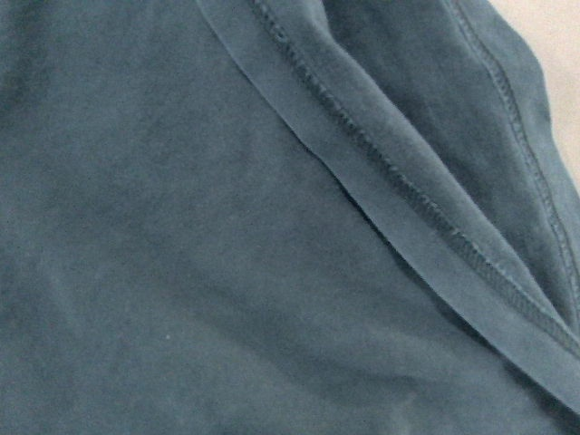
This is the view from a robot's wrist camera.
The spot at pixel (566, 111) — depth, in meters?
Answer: 0.165
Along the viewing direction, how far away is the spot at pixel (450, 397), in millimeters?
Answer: 161
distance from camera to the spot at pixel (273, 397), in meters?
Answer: 0.160
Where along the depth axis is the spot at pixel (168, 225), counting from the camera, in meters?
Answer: 0.170
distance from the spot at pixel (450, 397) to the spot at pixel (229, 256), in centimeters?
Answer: 10.2
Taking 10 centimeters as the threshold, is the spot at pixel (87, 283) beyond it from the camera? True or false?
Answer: True.
